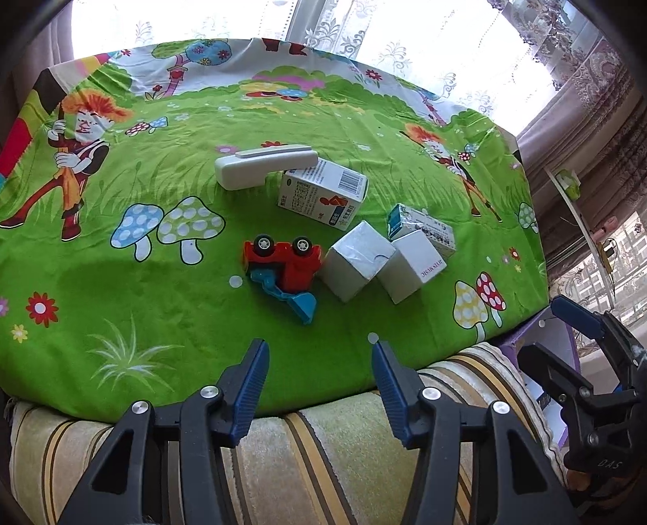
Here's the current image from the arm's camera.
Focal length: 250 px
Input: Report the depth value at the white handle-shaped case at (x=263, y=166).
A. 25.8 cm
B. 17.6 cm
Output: B.
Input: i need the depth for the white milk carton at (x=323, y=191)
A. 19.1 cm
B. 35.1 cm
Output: A.
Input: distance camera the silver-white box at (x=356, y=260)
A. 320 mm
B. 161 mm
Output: B.
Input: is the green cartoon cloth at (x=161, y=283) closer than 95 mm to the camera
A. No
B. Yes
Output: A.
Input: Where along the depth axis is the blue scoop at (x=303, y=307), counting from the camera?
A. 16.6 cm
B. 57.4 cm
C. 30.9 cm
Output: A.
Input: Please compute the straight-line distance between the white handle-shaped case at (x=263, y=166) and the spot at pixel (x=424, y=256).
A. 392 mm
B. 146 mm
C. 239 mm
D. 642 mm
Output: B.
